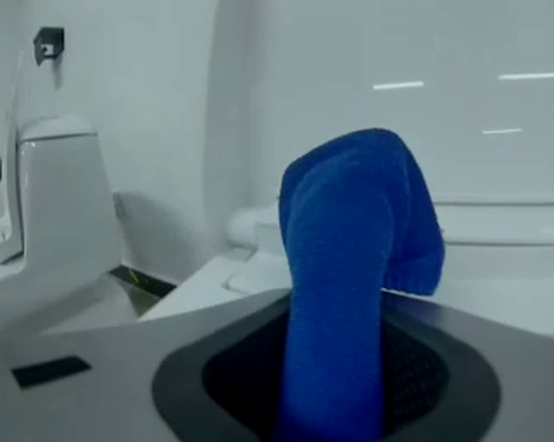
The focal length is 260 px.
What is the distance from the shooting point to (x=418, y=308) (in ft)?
0.278

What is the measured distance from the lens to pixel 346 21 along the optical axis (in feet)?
0.577

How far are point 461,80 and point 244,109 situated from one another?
19.3 centimetres

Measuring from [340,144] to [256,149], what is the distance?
6.29 inches

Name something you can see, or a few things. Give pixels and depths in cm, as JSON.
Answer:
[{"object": "cloth", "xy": [351, 273], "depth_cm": 8.2}, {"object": "lid", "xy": [463, 14], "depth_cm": 12.4}]

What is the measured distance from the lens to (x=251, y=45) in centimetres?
22.1

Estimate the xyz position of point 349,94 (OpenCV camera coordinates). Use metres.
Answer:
(0.058, -0.105, 0.192)

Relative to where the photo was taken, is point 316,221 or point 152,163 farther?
point 152,163

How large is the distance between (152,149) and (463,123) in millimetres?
737

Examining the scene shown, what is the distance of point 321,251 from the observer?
0.280 ft

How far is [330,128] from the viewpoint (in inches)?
8.24

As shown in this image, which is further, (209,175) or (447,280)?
(209,175)

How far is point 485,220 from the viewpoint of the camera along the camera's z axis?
5.66 inches

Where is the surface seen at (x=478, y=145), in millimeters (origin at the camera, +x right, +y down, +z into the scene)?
(147, -50, 149)

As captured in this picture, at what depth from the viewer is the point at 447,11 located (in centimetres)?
13.0

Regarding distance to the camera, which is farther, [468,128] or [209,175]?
[209,175]

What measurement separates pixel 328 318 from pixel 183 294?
152 millimetres

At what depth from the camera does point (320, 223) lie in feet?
0.288
